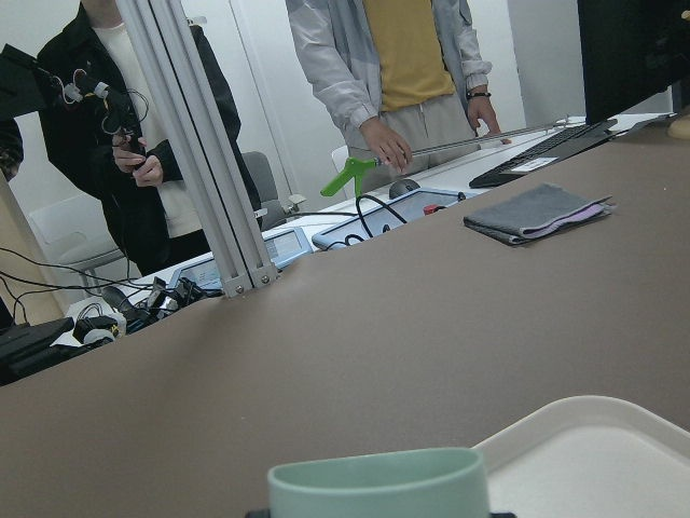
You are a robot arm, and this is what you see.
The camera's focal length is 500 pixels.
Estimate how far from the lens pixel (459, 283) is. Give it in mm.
Approximately 486 mm
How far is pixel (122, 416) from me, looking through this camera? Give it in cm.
Approximately 42.8 cm
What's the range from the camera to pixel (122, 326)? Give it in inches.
Approximately 30.5 in
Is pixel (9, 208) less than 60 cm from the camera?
No
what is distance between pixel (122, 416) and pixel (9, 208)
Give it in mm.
Approximately 861 mm
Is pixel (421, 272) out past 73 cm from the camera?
No
